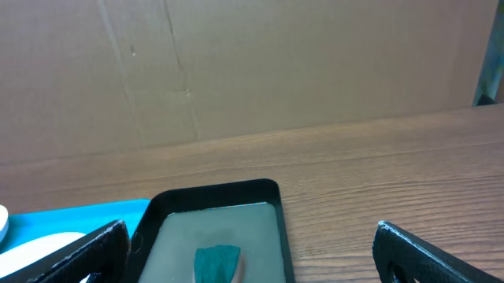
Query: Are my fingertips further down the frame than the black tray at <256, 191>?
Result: Yes.
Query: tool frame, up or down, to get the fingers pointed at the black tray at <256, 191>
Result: Down.
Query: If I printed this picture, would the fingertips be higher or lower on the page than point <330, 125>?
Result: Lower.
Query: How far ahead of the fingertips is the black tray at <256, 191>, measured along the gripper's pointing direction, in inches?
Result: Around 10 in.
